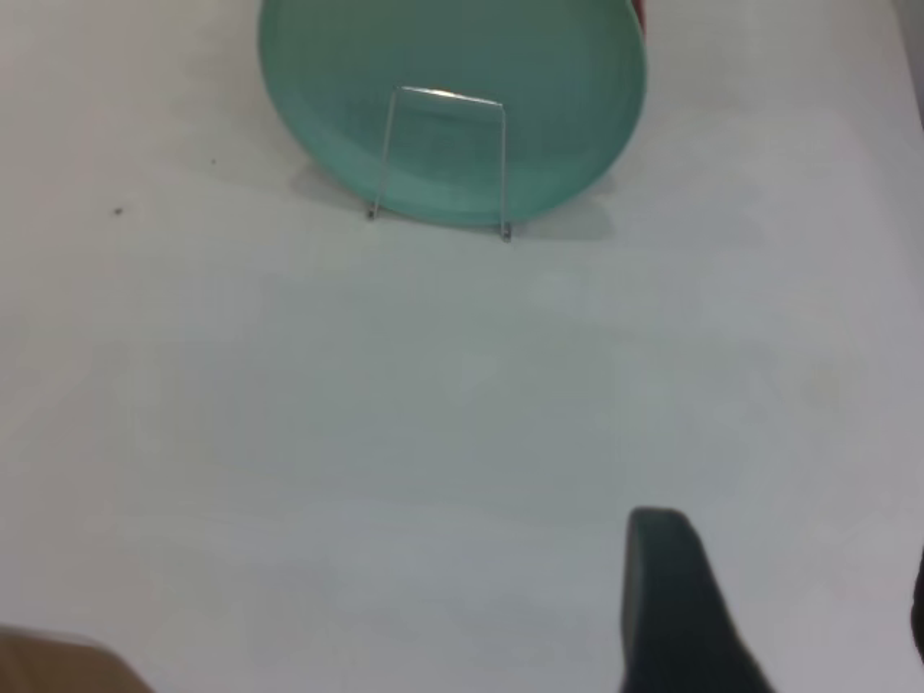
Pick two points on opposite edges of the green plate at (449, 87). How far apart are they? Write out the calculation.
Real size ≈ 21.1 cm
Edges: (282, 119), (638, 119)
Apparent size = 638 − 282 = 356 px
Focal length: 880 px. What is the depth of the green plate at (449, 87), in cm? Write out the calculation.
Depth = focal length × real size ÷ apparent size = 880 × 21.1 ÷ 356 = 52.2 cm
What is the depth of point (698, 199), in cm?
57.3
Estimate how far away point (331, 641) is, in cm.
41.7
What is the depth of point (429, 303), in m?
0.518
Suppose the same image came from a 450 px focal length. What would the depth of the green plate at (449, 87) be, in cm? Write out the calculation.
Depth = focal length × real size ÷ apparent size = 450 × 21.1 ÷ 356 = 26.7 cm
